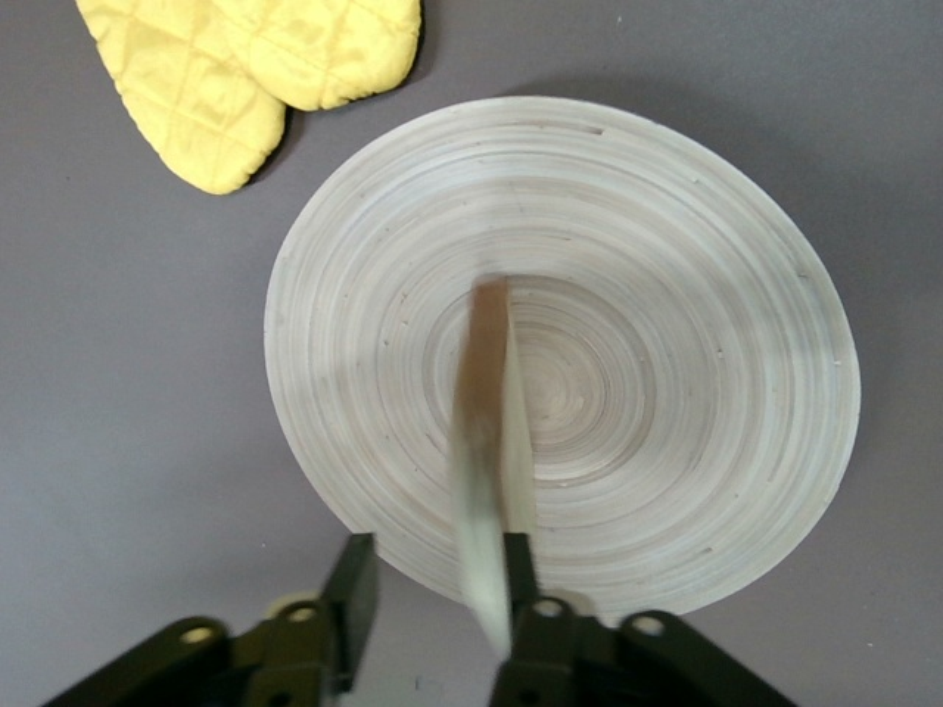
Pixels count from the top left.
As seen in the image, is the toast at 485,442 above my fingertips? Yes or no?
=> Yes.
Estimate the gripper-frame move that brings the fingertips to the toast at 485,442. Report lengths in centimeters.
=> Move the gripper 1.4 centimeters to the right, 2.9 centimeters up and 2.3 centimeters forward.
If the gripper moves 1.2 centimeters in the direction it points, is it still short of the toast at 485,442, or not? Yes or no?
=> Yes.
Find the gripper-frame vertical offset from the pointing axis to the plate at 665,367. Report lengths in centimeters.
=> The TCP, moving up or down in gripper coordinates to center on the plate at 665,367, needs to go 3.9 centimeters up.
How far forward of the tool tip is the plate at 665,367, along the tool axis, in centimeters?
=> About 13.1 centimeters, forward only.
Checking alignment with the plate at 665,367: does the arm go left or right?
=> Right, that's it.
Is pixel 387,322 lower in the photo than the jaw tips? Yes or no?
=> No.
